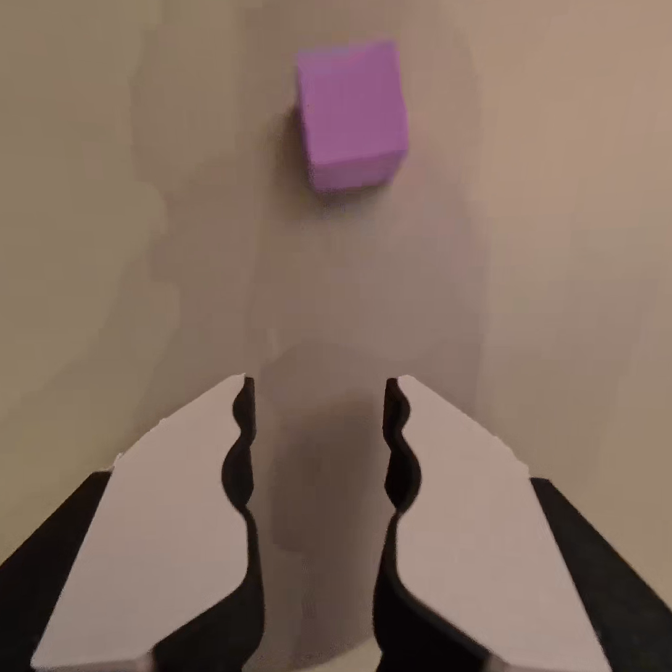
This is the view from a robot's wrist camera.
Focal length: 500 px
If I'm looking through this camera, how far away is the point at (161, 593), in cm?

6.4 cm

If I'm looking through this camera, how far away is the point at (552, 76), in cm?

16.4 cm

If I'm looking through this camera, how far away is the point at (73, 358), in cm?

15.2 cm

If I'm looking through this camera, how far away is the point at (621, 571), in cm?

7.1 cm

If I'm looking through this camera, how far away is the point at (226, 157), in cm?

15.8 cm

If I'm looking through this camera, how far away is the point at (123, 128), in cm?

15.7 cm

